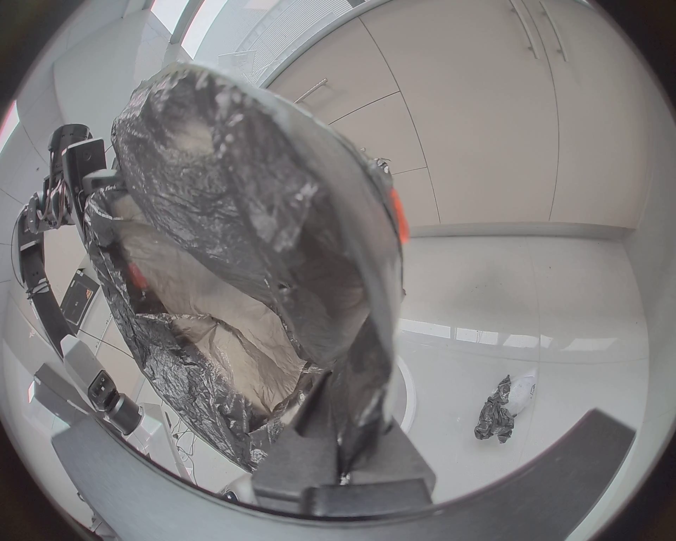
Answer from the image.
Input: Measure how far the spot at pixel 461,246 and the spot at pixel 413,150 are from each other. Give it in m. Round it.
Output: 0.40 m
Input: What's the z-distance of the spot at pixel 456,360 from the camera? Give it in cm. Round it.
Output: 41 cm
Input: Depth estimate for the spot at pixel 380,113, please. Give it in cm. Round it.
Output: 39 cm
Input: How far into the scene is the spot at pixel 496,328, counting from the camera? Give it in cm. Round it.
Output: 40 cm
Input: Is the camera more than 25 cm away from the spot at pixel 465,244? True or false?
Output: true
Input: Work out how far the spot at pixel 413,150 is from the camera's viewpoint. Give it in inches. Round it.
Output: 17 in
